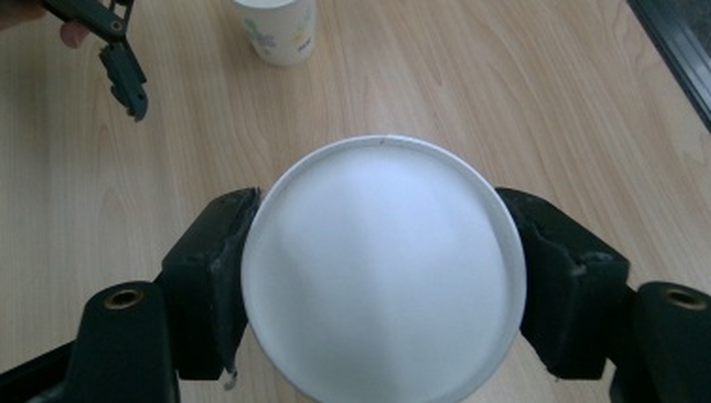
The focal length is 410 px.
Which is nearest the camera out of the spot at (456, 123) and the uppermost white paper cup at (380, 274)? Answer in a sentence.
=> Of the spot at (456, 123) and the uppermost white paper cup at (380, 274), the lower depth value goes to the uppermost white paper cup at (380, 274).
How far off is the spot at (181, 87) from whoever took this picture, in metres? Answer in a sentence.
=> In this image, the depth of the spot at (181, 87) is roughly 0.345 metres.
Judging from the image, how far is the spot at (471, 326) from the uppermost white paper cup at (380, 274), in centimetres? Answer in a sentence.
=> Measured point to point, the spot at (471, 326) and the uppermost white paper cup at (380, 274) are 1.9 centimetres apart.
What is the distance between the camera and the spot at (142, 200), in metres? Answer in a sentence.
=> The spot at (142, 200) sits 0.314 metres from the camera.
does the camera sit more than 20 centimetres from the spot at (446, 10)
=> yes
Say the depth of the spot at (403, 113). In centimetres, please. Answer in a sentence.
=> The estimated depth of the spot at (403, 113) from the camera is 33.7 centimetres.
